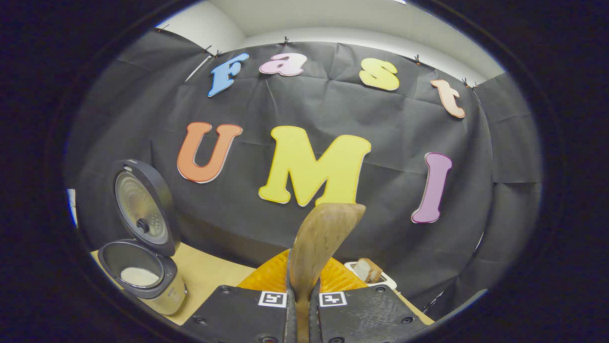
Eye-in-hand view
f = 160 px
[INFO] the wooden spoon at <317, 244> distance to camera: 8cm
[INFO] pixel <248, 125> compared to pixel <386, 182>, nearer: pixel <386, 182>
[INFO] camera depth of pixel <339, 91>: 59cm
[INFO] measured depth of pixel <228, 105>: 63cm
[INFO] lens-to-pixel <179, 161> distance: 59cm
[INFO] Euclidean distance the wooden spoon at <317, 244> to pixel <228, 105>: 76cm
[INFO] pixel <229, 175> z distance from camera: 56cm
